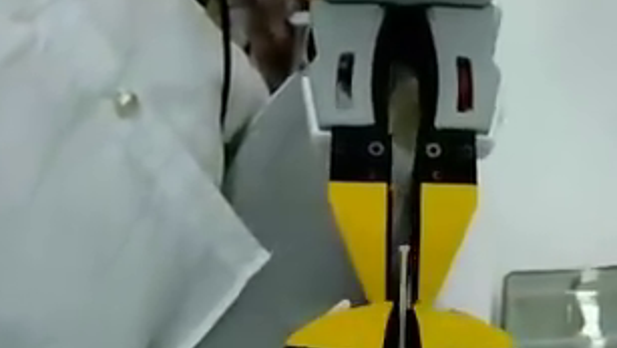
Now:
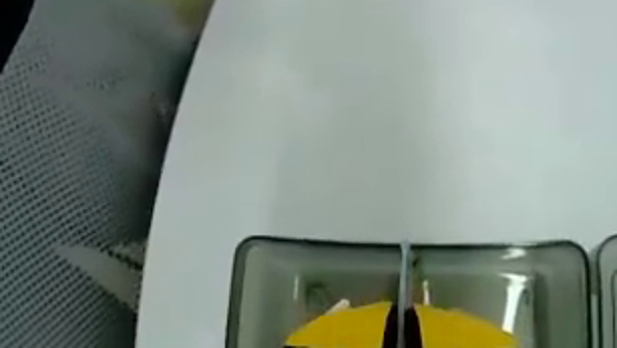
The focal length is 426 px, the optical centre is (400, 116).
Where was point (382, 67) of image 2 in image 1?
[545, 192]
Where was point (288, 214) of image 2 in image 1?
[503, 272]
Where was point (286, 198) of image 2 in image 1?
[500, 264]
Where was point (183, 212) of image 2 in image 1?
hidden
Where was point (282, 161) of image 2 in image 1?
[495, 245]
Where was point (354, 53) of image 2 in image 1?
[528, 184]
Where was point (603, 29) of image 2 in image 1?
out of view
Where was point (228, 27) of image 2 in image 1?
hidden
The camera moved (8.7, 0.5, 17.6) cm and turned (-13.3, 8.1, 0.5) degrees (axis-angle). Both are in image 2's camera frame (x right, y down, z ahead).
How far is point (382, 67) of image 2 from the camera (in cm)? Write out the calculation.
Same point in image 1: (545, 192)
Lens distortion: too large to triangulate
Depth by eye: about 21.5 cm
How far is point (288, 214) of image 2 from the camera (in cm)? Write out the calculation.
Same point in image 1: (503, 272)
Lens distortion: too large to triangulate
Depth by eye: about 18.4 cm
